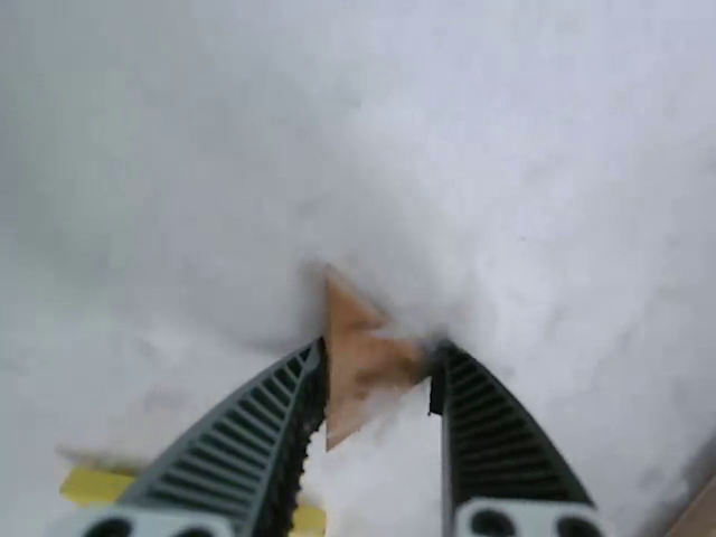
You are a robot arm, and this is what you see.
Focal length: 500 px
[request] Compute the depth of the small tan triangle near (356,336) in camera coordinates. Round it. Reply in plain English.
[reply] From where the picture was taken, the small tan triangle near (356,336) is about 11 centimeters away.
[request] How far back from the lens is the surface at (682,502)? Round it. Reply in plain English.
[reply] The surface at (682,502) sits 14 centimeters from the camera.
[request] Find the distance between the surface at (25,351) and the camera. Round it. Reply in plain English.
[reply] The distance from the camera to the surface at (25,351) is 12 centimeters.
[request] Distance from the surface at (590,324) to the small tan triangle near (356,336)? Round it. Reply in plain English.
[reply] The vector from the small tan triangle near (356,336) to the surface at (590,324) has a length of 5 centimeters.
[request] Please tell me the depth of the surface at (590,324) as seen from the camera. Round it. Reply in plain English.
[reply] The surface at (590,324) sits 11 centimeters from the camera.
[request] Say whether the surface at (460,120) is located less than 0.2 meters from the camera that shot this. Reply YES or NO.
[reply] YES.
